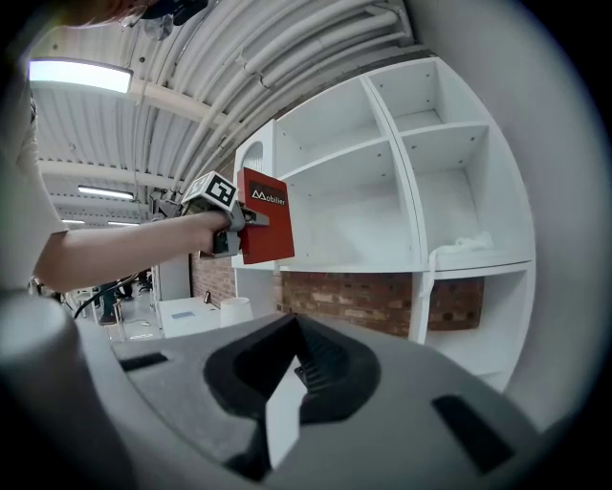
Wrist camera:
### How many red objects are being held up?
one

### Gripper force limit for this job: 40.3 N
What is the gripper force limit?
40.3 N

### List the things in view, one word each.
shelves, book, gripper, arm, bricks, pipes, lights, table

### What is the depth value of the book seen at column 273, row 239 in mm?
389 millimeters

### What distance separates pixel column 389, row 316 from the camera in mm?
518 millimeters

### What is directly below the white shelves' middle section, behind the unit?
a brick wall

